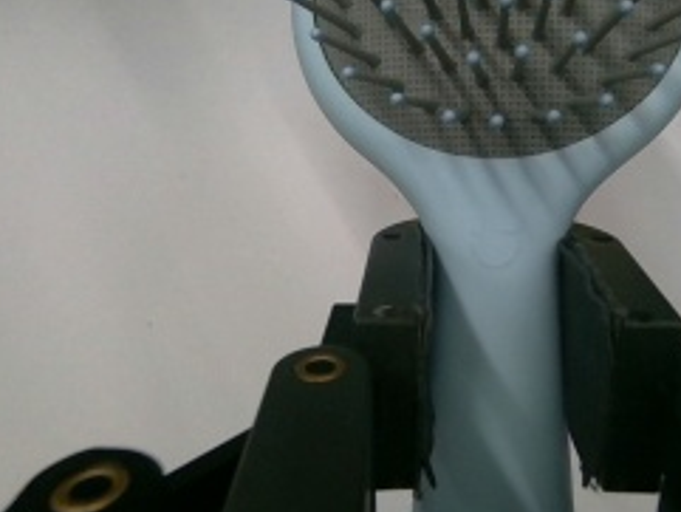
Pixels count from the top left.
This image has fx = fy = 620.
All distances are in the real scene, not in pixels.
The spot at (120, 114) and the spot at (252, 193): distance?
~8.2 centimeters
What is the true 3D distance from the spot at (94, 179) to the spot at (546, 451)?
I get 27.9 centimeters.
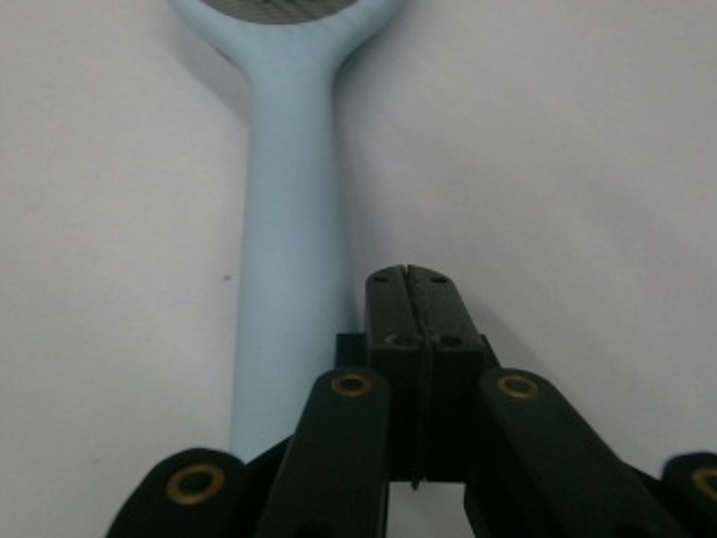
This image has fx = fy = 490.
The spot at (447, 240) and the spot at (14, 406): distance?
~11.5 centimeters
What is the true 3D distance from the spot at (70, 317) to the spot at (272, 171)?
I get 6.8 centimeters.
